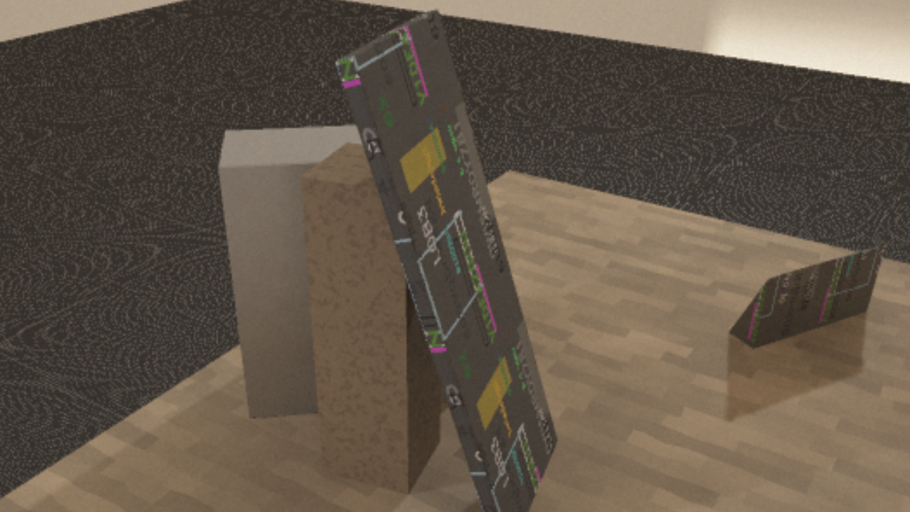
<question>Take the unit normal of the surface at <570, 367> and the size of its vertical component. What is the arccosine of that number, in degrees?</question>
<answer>0 degrees</answer>
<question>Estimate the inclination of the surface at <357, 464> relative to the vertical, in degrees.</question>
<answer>0 degrees</answer>
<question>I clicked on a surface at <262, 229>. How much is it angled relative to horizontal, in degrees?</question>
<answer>90 degrees</answer>
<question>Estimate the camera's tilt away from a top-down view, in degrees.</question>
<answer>63 degrees</answer>
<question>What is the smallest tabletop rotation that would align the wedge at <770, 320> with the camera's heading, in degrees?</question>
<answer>61 degrees</answer>
